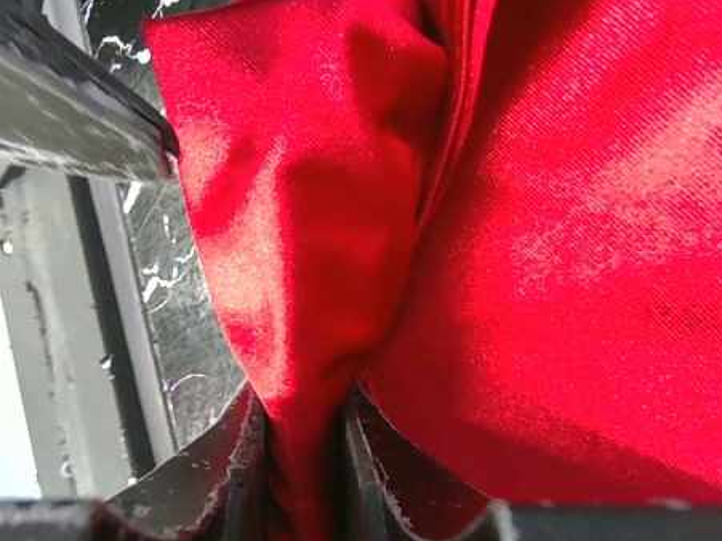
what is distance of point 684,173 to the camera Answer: 98 millimetres
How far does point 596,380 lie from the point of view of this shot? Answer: 108 millimetres
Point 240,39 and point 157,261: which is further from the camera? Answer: point 157,261
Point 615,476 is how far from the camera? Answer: 107 millimetres
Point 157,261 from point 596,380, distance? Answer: 158 millimetres
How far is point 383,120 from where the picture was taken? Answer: 110 millimetres
